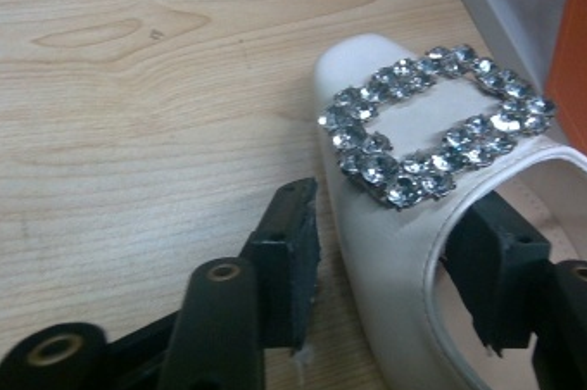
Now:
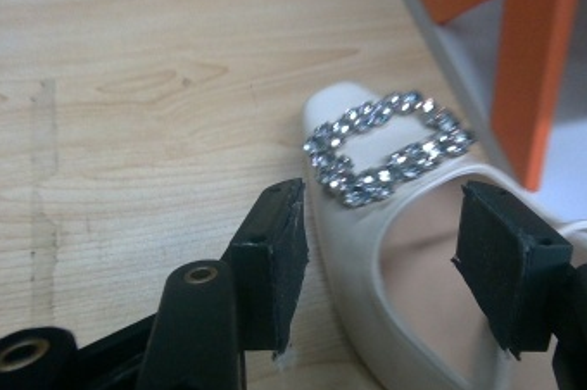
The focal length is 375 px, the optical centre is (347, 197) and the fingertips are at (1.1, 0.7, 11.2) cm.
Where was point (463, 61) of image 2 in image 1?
[506, 12]
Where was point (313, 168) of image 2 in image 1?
[333, 150]
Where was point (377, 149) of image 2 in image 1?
[422, 124]
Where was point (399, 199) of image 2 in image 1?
[463, 193]
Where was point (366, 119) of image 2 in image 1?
[404, 83]
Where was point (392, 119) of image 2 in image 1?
[439, 84]
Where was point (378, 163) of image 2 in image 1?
[428, 143]
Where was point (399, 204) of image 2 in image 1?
[464, 200]
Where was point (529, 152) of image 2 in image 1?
out of view
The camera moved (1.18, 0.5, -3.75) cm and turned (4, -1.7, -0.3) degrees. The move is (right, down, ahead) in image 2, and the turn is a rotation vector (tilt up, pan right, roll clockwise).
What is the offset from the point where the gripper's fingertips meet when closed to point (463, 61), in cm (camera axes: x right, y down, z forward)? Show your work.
In image 1: (506, 12)
Lens distortion: small
Corrected for the turn = (506, 12) rotated by (-4, 1.7, 0.3) degrees = (515, 42)
Shift in x = 515 - 463 = 52 px
Pixels from centre = 515 - 347 = 168 px
Depth = (focal length * move right - pixels from centre * move ahead) / shift = (375 * 1.18 - 168 * (-3.75)) / 52 = (442.5 - (-630)) / 52 = 1072.5 / 52 = 20.6 cm
Right of the camera = (x - centre x) * depth / focal length = (463 - 347) * 20.6 / 375 = 6.4 cm
Down from the camera = (y - centre y) * depth / focal length = (61 - 197) * 20.6 / 375 = -7.5 cm
From the fingertips = (right, down, depth) - fingertips = (6.4, -7.5, 20.6) - (1.1, 0.7, 11.2) = (5.3, -8.2, 9.4) cm
Between the fingers? no
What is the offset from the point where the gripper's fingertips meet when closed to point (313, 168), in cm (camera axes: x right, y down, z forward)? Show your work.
In image 1: (333, 150)
Lens distortion: small
Corrected for the turn = (333, 150) rotated by (-4, 1.7, 0.3) degrees = (344, 176)
Shift in x = 344 - 313 = 31 px
Pixels from centre = 344 - 347 = -3 px
Depth = (focal length * move right - pixels from centre * move ahead) / shift = (375 * 1.18 - (-3) * (-3.75)) / 31 = (442.5 - 11.25) / 31 = 431.25 / 31 = 13.9 cm
Right of the camera = (x - centre x) * depth / focal length = (313 - 347) * 13.9 / 375 = -1.3 cm
Down from the camera = (y - centre y) * depth / focal length = (168 - 197) * 13.9 / 375 = -1.1 cm
From the fingertips = (right, down, depth) - fingertips = (-1.3, -1.1, 13.9) - (1.1, 0.7, 11.2) = (-2.4, -1.8, 2.7) cm
Between the fingers? no
